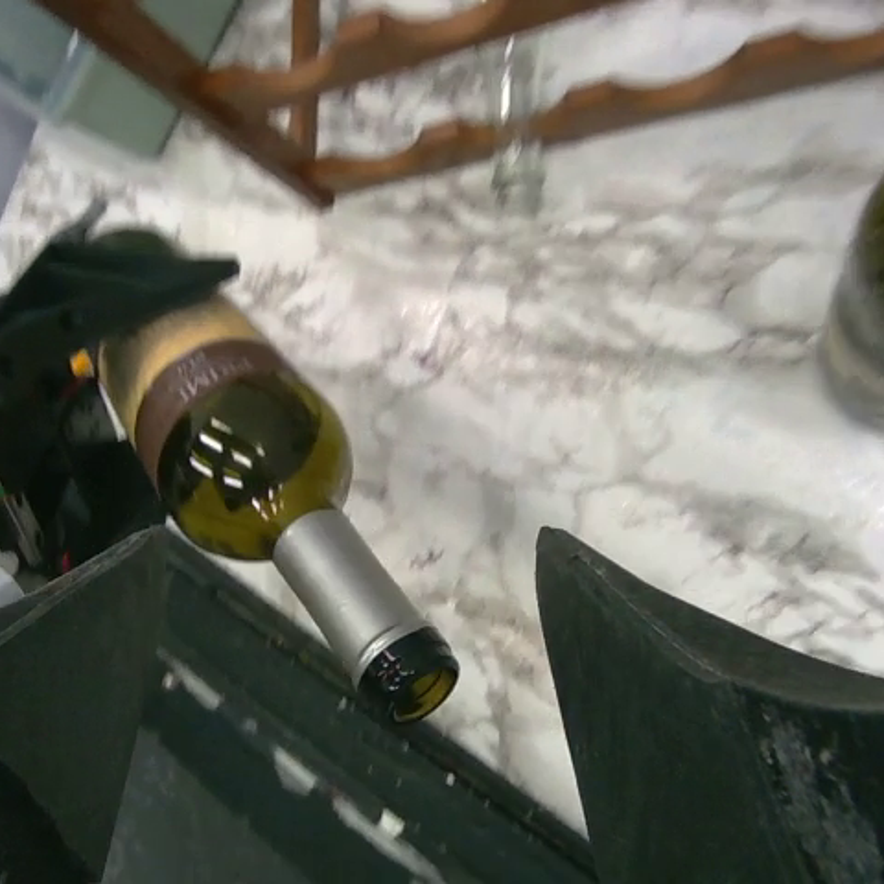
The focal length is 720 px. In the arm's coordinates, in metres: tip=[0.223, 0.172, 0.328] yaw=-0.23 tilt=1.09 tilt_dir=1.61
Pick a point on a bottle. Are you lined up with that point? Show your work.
Bottle: pixel (244, 452)
Where the gripper would land, going straight down: (619, 549)
Gap right in the picture ≈ -0.080 m
Gap up in the picture ≈ 0.034 m
Picture right, in the arm's axes = (cos(yaw), sin(yaw)) = (cos(-0.23), sin(-0.23)) = (0.974, -0.228)
Picture up, in the arm's axes = (-sin(yaw), cos(yaw)) = (0.228, 0.974)
Move = gap right × picture right + gap up × picture up = -0.080 × (0.974, -0.228) + 0.034 × (0.228, 0.974) = (-0.070, 0.051) m
Target = tip + move = (0.223, 0.172) + (-0.070, 0.051) = (0.153, 0.223) m
Distance to move = √((-0.070)² + 0.051²) = 0.087 m
Lined up (within 0.02 m)? 0.087 ≥ 0.02, so no
